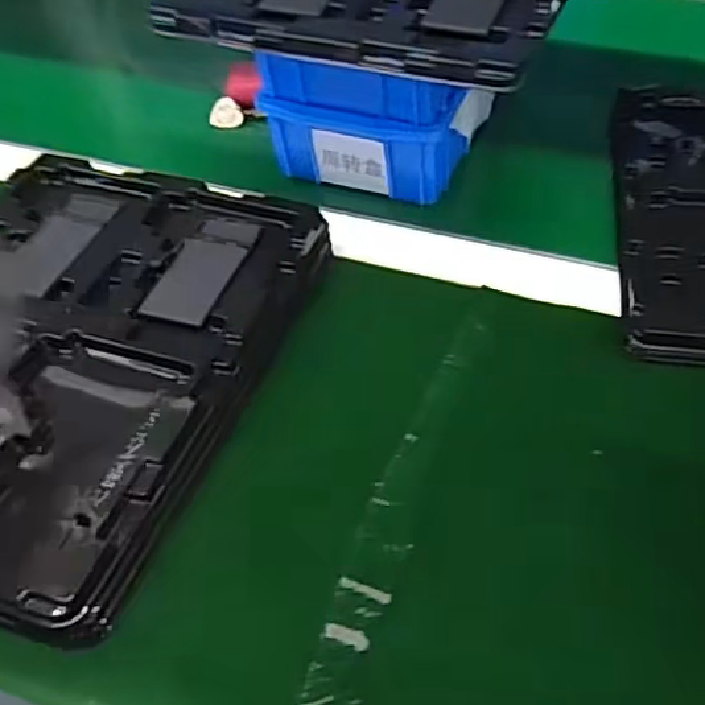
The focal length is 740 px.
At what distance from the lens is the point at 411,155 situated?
0.503m

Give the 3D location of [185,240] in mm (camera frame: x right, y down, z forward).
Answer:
(-97, -65, 466)

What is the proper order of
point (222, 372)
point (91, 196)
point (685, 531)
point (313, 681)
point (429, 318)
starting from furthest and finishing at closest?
point (91, 196)
point (429, 318)
point (222, 372)
point (685, 531)
point (313, 681)

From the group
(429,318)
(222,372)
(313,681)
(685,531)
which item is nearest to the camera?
(313,681)

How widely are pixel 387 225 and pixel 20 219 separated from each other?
23.0 centimetres

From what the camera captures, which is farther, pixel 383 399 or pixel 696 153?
pixel 696 153

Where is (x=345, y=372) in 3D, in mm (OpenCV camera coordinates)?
(-1, 13, 420)

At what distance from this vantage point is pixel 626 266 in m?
0.460

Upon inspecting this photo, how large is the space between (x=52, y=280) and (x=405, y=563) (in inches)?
10.41

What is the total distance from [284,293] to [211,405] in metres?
0.084

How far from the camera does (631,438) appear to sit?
37.3 centimetres

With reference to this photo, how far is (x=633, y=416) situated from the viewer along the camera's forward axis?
1.235ft

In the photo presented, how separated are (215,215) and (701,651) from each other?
0.376 m

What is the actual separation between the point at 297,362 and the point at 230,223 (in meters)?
0.115

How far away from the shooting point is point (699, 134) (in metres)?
0.529

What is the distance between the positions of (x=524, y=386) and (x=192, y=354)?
0.182 metres

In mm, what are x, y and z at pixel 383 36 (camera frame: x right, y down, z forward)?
(20, -171, 415)

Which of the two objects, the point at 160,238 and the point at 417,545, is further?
the point at 160,238

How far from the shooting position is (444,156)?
1.661 feet

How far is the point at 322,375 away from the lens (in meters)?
0.418

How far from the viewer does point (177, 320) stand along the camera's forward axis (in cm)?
42.5

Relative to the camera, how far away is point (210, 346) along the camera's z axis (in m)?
0.411

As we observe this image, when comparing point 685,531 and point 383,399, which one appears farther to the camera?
point 383,399
